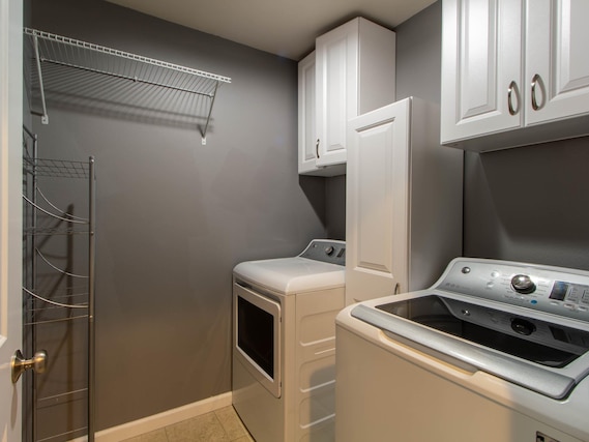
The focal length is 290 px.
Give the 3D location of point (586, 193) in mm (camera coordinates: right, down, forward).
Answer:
(1151, -110, 1196)

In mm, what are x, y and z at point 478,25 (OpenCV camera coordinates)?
(722, -770, 1170)

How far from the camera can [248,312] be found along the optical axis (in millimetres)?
1807

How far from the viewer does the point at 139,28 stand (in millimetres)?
1726

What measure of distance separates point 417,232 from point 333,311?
618 mm

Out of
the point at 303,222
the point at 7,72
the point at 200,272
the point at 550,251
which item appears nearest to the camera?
the point at 7,72

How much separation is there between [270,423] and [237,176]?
1.53 metres

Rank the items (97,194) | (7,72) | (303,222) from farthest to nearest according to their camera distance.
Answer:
(303,222)
(97,194)
(7,72)

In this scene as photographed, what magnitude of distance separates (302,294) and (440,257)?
707 millimetres

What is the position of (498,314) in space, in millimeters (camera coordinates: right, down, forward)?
(733, 337, 1076)

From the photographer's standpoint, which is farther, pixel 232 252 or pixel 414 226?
pixel 232 252

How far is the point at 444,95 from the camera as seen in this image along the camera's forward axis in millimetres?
1285

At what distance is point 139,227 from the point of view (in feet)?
5.71

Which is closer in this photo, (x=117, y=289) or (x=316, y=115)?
(x=117, y=289)

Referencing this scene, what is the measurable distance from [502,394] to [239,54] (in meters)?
2.28

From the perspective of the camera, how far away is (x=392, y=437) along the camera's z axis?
89cm

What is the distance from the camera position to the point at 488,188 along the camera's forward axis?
149 cm

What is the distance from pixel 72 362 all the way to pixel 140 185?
107 centimetres

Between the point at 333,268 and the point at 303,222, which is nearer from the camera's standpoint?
the point at 333,268

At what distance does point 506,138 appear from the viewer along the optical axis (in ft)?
4.08

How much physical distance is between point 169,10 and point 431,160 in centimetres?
176

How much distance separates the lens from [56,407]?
5.01 feet

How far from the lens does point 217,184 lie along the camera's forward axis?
1.99m
